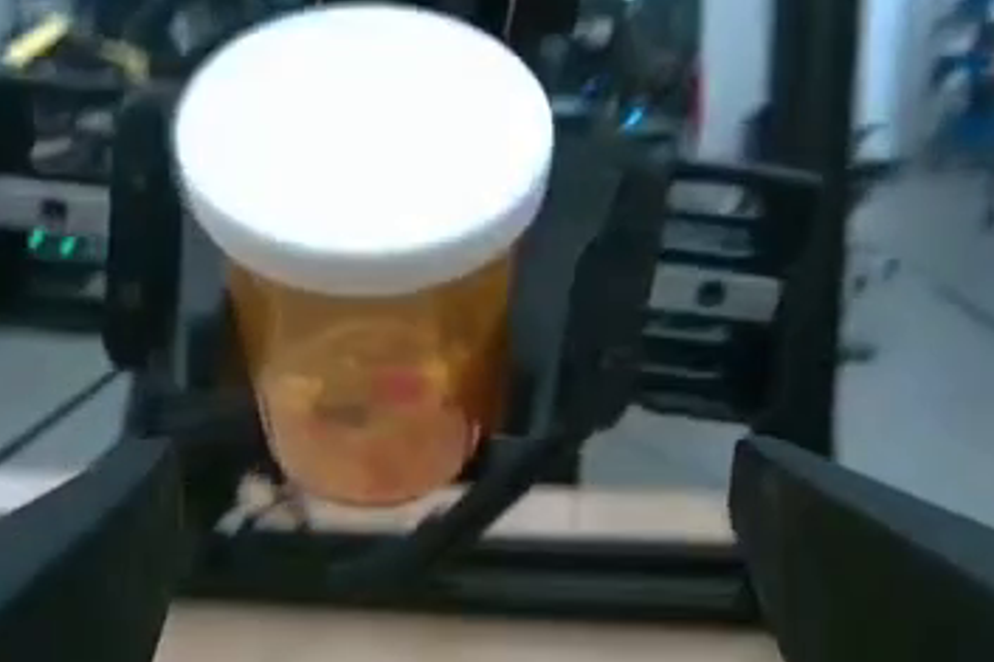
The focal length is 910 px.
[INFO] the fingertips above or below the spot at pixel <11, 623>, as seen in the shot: above
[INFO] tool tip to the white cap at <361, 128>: 45 mm
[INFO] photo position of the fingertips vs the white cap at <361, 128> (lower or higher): lower
